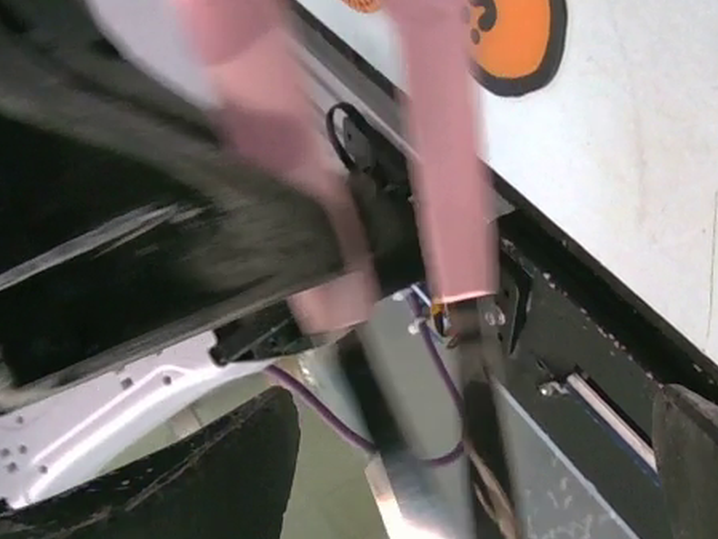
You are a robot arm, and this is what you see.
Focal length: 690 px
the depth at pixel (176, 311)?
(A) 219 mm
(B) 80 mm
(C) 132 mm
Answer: (C)
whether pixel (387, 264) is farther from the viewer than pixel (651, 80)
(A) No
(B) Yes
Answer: (B)
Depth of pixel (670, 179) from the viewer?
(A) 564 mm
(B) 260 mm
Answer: (B)
